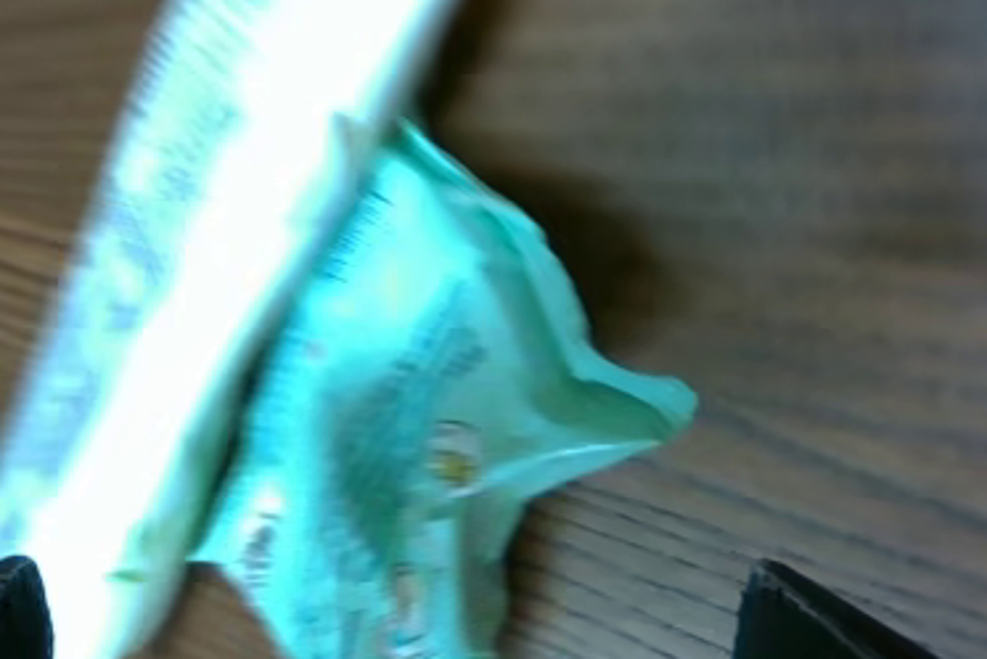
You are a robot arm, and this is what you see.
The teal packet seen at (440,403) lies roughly 4 cm from the fingertips.
